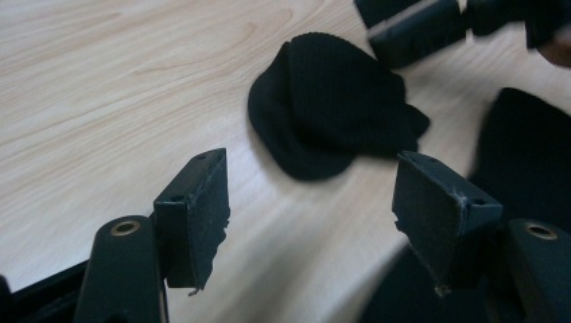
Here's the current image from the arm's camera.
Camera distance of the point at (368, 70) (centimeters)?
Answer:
17.9
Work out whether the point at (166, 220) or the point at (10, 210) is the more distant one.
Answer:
point at (10, 210)
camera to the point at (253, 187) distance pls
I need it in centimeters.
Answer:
15.1
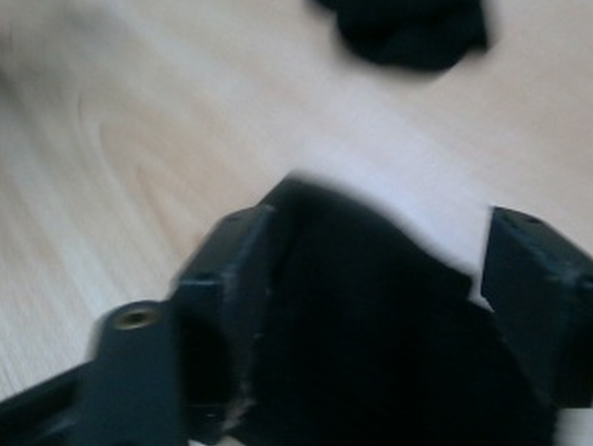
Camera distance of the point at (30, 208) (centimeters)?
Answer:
19.6
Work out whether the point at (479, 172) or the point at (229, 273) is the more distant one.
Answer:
point at (479, 172)
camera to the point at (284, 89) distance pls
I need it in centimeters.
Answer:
21.6
